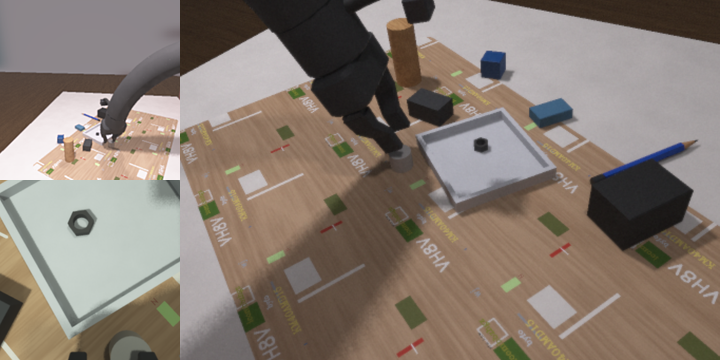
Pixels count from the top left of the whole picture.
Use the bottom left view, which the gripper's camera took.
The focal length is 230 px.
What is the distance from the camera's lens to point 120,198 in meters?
0.167

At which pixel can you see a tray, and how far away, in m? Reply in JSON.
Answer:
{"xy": [123, 231], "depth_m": 0.165}

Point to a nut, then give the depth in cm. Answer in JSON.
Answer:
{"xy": [80, 215], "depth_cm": 16.1}

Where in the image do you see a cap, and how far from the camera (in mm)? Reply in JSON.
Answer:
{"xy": [126, 354], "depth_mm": 141}

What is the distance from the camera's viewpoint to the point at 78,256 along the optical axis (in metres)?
0.165

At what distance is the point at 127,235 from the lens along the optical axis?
0.540 feet

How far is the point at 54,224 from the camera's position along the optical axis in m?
0.167

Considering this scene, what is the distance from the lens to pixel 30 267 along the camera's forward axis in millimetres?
154

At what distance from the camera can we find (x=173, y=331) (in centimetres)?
16.1

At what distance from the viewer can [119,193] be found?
0.549 feet
